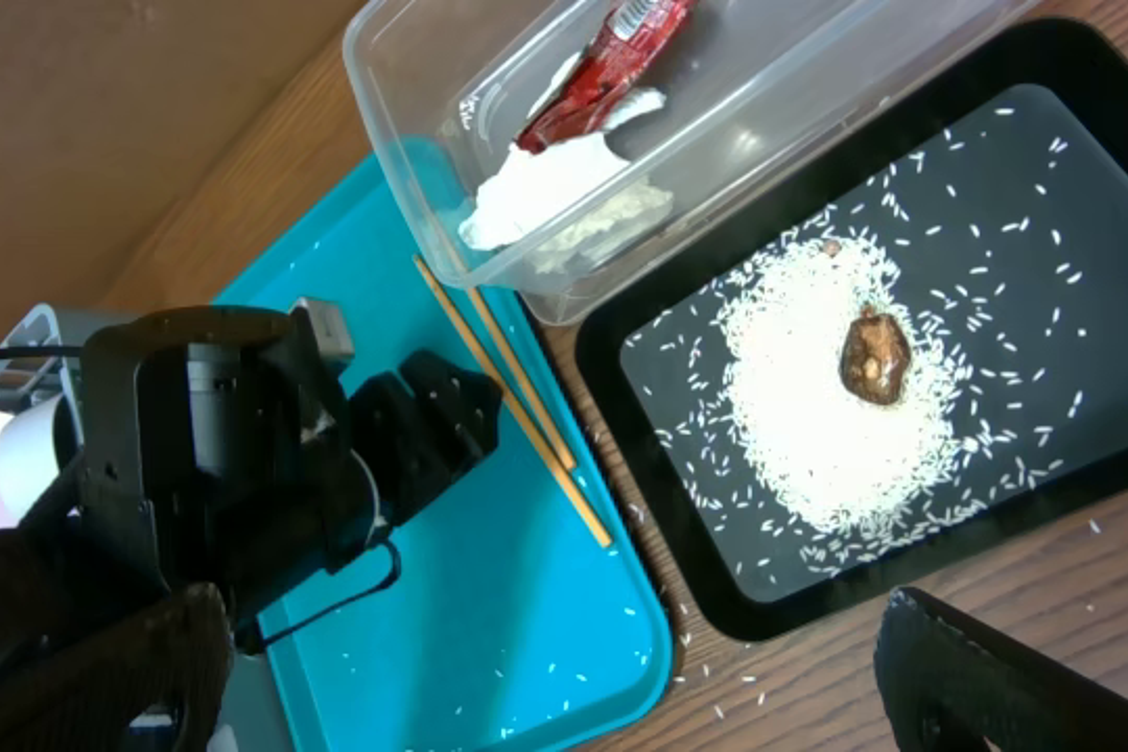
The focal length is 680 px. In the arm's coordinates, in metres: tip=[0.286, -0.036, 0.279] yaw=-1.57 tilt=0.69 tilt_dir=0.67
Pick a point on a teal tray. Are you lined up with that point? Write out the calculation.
Teal tray: pixel (506, 656)
Spot straight below the gripper: (802, 488)
Offset right in the image ≈ -0.176 m
Offset up in the image ≈ -0.111 m
Image right, in the arm's axes = (cos(yaw), sin(yaw)) = (cos(-1.57), sin(-1.57)) = (0.001, -1.000)
Image up, in the arm's axes = (-sin(yaw), cos(yaw)) = (1.000, 0.001)
Move = offset right · image right + offset up · image up = -0.176 · (0.001, -1.000) + (-0.111) · (1.000, 0.001) = (-0.111, 0.176) m
New position = tip + move = (0.286, -0.036) + (-0.111, 0.176) = (0.175, 0.140) m
Distance to move = √((-0.111)² + 0.176²) = 0.208 m
Lined up (within 0.02 m)? 0.208 ≥ 0.02, so no
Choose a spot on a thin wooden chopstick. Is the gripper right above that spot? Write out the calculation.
Thin wooden chopstick: pixel (594, 531)
Spot straight below the gripper: (802, 488)
Offset right in the image ≈ -0.115 m
Offset up in the image ≈ -0.030 m
Image right, in the arm's axes = (cos(yaw), sin(yaw)) = (cos(-1.57), sin(-1.57)) = (0.001, -1.000)
Image up, in the arm's axes = (-sin(yaw), cos(yaw)) = (1.000, 0.001)
Move = offset right · image right + offset up · image up = -0.115 · (0.001, -1.000) + (-0.030) · (1.000, 0.001) = (-0.030, 0.115) m
New position = tip + move = (0.286, -0.036) + (-0.030, 0.115) = (0.256, 0.079) m
Distance to move = √((-0.030)² + 0.115²) = 0.119 m
Lined up (within 0.02 m)? 0.119 ≥ 0.02, so no
